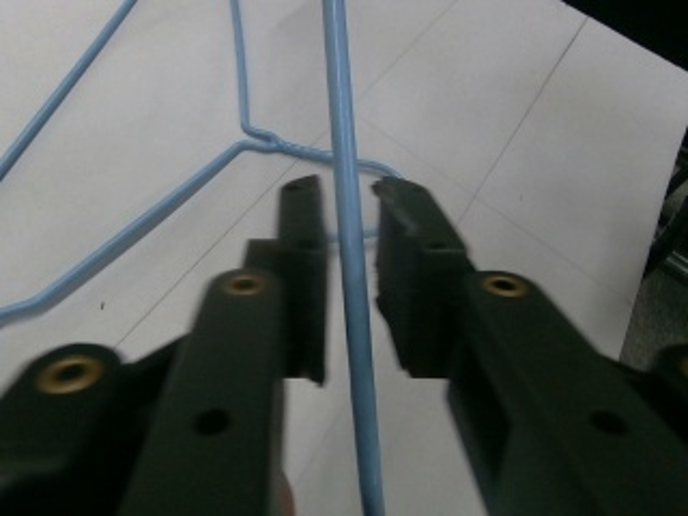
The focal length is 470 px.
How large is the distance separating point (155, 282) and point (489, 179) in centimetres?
20.0

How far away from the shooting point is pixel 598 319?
26.1 centimetres

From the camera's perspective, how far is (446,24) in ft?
1.144

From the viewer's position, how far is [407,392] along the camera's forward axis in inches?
8.37

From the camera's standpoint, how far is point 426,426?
208 millimetres

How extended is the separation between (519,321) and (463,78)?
0.290 metres

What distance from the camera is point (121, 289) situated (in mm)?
198

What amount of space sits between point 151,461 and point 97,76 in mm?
258

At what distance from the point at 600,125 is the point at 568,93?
3.3 centimetres

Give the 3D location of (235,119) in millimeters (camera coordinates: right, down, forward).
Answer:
(-61, -78, 258)

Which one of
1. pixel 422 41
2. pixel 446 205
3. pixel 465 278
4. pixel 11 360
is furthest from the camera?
pixel 422 41

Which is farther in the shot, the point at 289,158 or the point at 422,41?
the point at 422,41

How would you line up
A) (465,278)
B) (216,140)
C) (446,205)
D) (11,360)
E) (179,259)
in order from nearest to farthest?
(465,278) → (11,360) → (179,259) → (216,140) → (446,205)

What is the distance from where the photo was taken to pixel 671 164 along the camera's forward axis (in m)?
0.339

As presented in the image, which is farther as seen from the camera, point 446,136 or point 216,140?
point 446,136

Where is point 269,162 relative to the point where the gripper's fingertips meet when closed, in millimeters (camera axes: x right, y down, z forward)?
(-39, -47, 143)

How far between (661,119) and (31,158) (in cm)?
41.7

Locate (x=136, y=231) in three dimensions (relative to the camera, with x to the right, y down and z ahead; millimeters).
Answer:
(-96, -12, 210)

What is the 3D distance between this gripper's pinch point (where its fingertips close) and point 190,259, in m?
0.127

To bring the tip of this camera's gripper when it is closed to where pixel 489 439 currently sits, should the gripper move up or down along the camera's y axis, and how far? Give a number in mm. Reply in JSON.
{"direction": "down", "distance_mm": 32}

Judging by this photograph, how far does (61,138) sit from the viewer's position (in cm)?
22.3

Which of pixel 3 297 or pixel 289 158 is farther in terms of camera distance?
pixel 289 158

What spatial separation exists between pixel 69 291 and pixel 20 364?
0.034 metres

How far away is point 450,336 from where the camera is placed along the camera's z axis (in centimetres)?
9.2

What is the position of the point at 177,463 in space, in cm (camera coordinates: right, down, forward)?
(-1.8, 2.2, 4.9)

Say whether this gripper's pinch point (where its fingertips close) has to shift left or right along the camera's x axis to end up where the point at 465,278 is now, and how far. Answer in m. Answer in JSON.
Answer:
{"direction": "right", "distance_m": 0.023}

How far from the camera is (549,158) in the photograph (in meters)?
0.310
